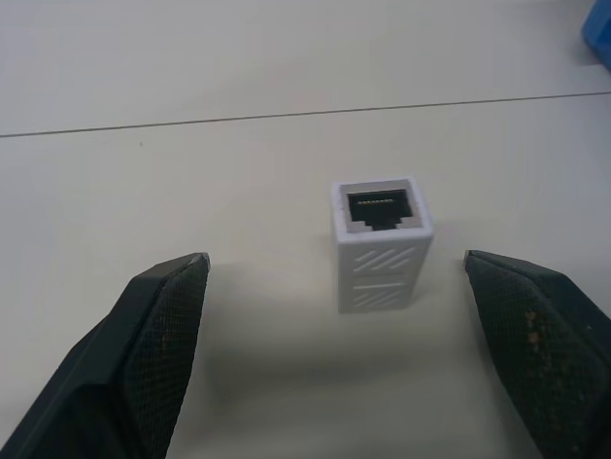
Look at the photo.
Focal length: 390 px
Question: The spot at 256,426 is how far from the camera?
Options: 9.0cm | 5.5cm | 14.9cm
Answer: 9.0cm

Question: The white coupler located at 382,243 is how far from the camera?
Options: 8.6cm | 18.1cm
Answer: 8.6cm

Question: The spot at 458,371 is how far from the camera?
Options: 9.7cm | 28.6cm | 16.6cm | 49.2cm
Answer: 9.7cm

